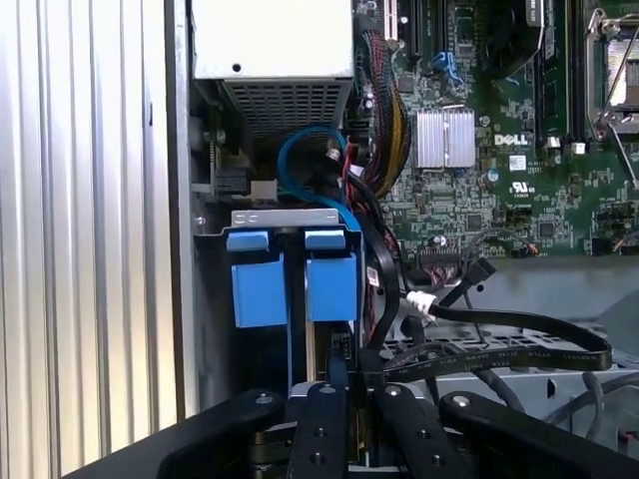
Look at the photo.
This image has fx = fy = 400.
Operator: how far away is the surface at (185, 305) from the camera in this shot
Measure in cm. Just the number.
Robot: 14.9
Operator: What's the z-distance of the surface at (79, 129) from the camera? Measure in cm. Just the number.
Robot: 31.0
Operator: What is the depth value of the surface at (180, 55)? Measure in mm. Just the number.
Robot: 146
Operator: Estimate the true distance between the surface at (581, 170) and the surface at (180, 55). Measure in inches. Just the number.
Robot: 11.9
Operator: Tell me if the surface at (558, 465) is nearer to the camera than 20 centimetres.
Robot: yes
